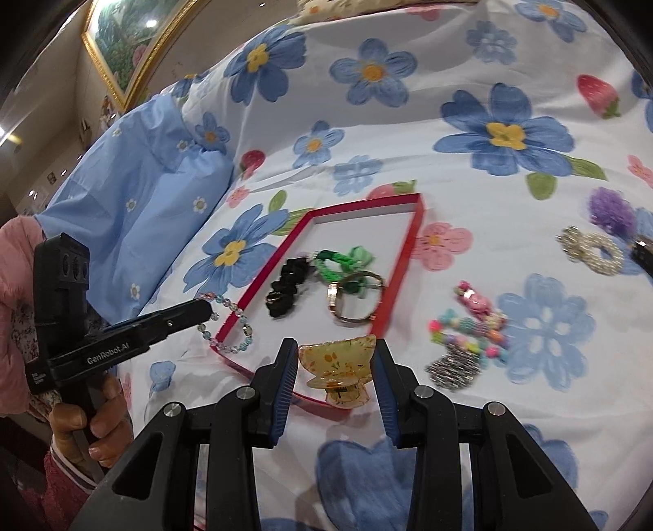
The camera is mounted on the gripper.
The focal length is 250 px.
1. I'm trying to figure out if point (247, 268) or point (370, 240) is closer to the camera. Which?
point (370, 240)
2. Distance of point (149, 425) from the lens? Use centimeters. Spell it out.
five centimetres
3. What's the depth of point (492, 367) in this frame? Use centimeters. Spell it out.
sixteen centimetres
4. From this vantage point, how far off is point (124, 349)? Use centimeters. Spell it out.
eleven centimetres
